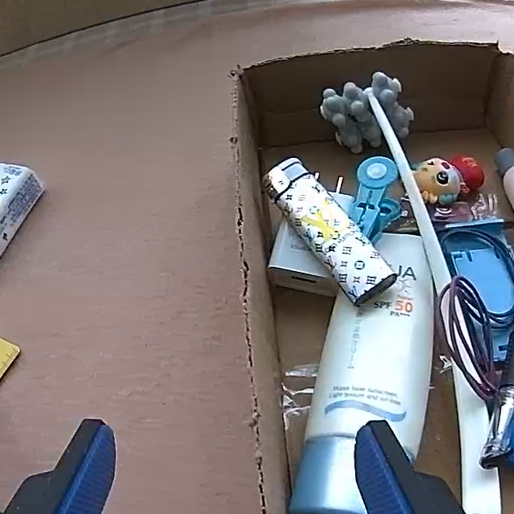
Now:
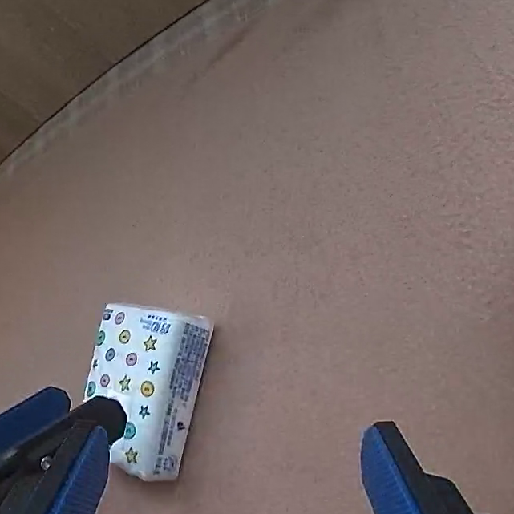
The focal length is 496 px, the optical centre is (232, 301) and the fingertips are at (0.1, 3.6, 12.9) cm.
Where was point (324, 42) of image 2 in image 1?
[172, 57]
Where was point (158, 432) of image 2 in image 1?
out of view
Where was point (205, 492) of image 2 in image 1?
[7, 285]
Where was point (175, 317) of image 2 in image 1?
[26, 169]
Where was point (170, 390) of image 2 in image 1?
[7, 209]
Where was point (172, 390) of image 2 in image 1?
[8, 209]
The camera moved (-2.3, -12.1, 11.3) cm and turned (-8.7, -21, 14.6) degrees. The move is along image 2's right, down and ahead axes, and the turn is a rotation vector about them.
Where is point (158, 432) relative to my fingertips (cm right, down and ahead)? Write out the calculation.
Match in image 1: out of view, so can't triangulate
Depth by eye: about 20.4 cm
Right of the camera: about -3.1 cm
Down from the camera: about 5.6 cm
From the fingertips = (right, down, depth) - fingertips = (-3.1, 5.6, 20.4) - (0.1, 3.6, 12.9) = (-3.2, 2.0, 7.5) cm
Between the fingers? no
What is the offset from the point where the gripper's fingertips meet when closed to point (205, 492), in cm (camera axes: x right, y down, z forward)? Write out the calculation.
Match in image 1: (7, 285)
Lens distortion: noticeable, but triangulation still works here
Corrected for the turn = (7, 285) rotated by (8.7, 21, -14.6) degrees = (194, 244)
Parallax in y = 244 - 492 = -248 px
Pixels from centre = 244 - 301 = -57 px
Depth = (focal length * move down - pixels from centre * move ahead) / parallax = (496 * (-12.1) - (-57) * 11.3) / (-248) = (-6001.6 - (-644.1)) / (-248) = -5357.5 / (-248) = 21.6 cm
Right of the camera: about -1.2 cm
Down from the camera: about 8.8 cm
From the fingertips = (right, down, depth) - fingertips = (-1.2, 8.8, 21.6) - (0.1, 3.6, 12.9) = (-1.3, 5.2, 8.7) cm
Between the fingers? no
